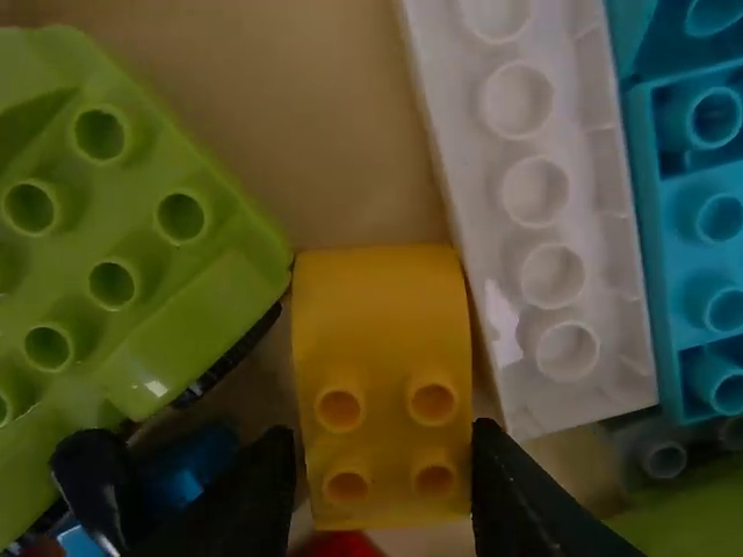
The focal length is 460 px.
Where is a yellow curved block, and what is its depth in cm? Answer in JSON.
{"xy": [382, 306], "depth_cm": 8.1}
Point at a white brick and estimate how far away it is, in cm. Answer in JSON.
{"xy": [540, 222], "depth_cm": 8.1}
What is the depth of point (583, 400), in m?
0.09
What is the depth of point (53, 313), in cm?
7.5
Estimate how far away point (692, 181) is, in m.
0.08
